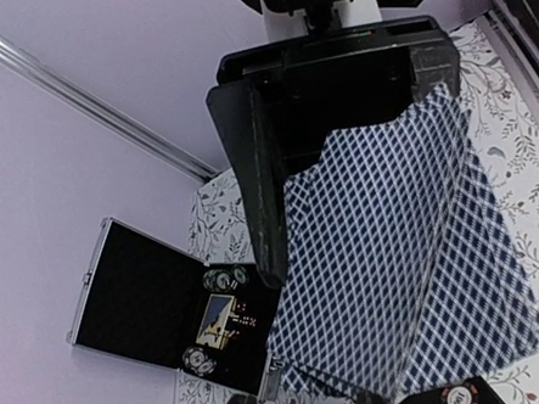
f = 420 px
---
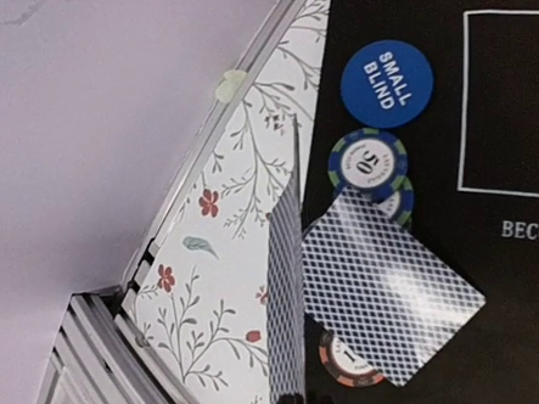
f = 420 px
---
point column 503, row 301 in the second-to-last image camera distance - 0.087 metres
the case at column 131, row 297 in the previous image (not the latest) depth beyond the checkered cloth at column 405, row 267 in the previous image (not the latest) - 0.511 metres
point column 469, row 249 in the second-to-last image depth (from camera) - 0.098 metres
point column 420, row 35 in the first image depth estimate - 0.147 metres
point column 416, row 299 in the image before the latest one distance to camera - 0.105 metres
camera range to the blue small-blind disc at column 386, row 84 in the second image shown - 0.200 metres
